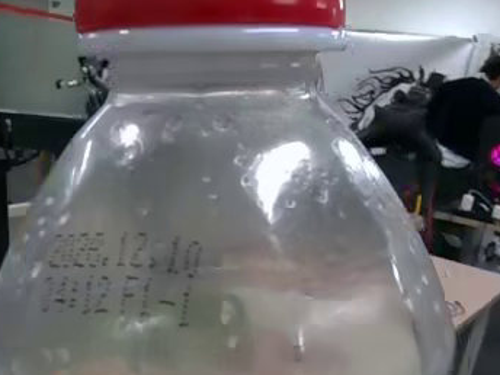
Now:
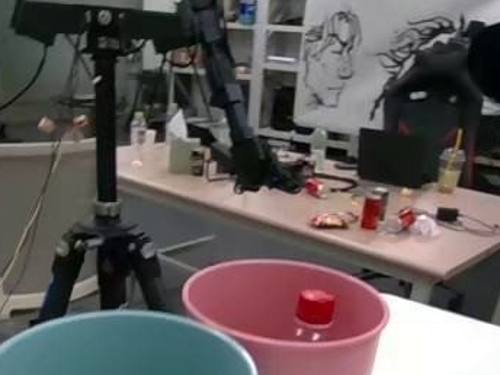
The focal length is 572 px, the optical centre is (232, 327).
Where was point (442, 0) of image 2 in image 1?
[401, 51]
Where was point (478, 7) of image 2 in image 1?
[436, 60]
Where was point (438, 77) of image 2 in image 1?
[396, 135]
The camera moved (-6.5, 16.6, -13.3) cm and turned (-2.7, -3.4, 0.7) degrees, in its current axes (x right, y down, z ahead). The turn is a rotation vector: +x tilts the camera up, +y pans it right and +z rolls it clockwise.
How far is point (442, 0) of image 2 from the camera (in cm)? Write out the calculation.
Match in image 1: (401, 51)
Lens distortion: small
With the camera's turn undone = (401, 51) rotated by (2.7, 3.4, -0.7) degrees = (440, 9)
Shift in y = 9 - 0 = 9 px, too small to triangulate
Estimated depth ≈ 518.1 cm
